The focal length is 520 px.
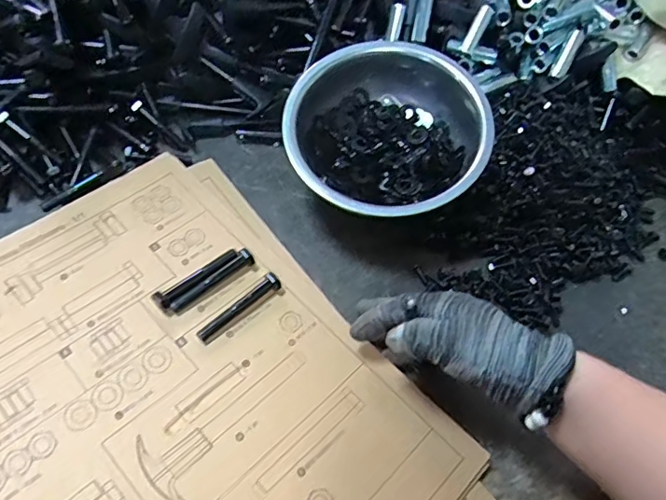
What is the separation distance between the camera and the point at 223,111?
547 mm

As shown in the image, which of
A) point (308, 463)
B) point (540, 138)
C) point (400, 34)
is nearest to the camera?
point (308, 463)

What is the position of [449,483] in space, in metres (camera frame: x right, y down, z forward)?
(0.079, 0.159, 0.355)

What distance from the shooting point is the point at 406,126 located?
1.646 feet

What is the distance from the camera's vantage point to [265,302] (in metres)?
0.418

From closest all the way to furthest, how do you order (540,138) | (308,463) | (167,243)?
(308,463) → (167,243) → (540,138)

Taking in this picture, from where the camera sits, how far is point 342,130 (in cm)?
50.1

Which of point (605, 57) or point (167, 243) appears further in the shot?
point (605, 57)

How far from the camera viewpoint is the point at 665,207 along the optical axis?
539 mm

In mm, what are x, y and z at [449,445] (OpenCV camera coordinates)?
(82, 138, 368)

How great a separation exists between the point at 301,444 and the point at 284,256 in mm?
155

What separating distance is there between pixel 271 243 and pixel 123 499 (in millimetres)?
219

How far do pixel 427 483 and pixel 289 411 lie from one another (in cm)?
10.6

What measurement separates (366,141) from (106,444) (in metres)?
0.333

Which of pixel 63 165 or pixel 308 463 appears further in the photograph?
pixel 63 165

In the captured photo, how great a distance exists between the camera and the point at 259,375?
38.4cm

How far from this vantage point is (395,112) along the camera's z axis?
511mm

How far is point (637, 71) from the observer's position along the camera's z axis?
1.678 ft

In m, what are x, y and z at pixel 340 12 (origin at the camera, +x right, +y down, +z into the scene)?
(0.008, -0.243, 0.534)

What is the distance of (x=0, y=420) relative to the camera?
345mm

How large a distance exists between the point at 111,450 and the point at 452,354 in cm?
23.0

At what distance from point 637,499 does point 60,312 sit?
0.409m

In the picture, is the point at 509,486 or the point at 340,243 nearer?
the point at 509,486
